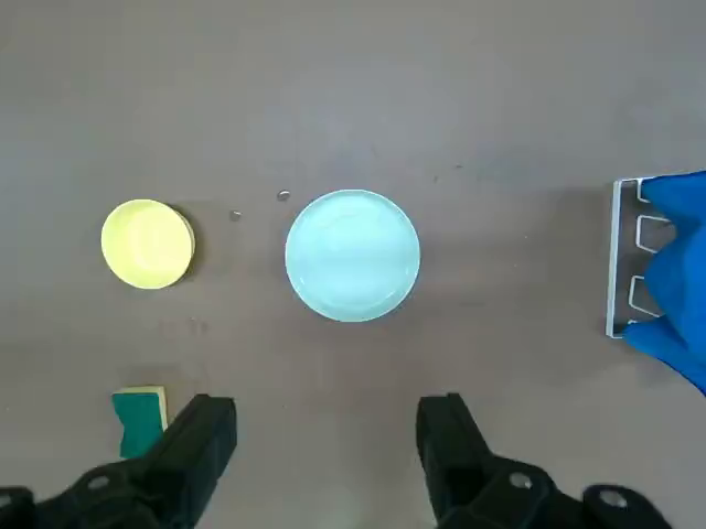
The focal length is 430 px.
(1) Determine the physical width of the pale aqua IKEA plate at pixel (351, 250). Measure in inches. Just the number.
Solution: 7.3
